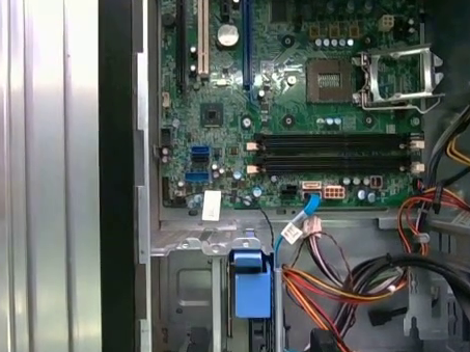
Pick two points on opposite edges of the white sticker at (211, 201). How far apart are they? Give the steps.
Real size ≈ 2.5 cm
Edges: (210, 220), (213, 190)
Apparent size = √((213 - 210)² + (220 - 190)²) = 30 px
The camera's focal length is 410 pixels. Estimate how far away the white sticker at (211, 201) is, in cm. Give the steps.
Depth = focal length · real size / apparent size = 410 · 2.5 / 30 = 34.2 cm
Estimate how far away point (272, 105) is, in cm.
38.3
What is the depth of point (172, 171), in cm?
38.2
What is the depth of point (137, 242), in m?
0.232
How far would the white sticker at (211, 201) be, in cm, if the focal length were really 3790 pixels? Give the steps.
Depth = focal length · real size / apparent size = 3790 · 2.5 / 30 = 315.8 cm
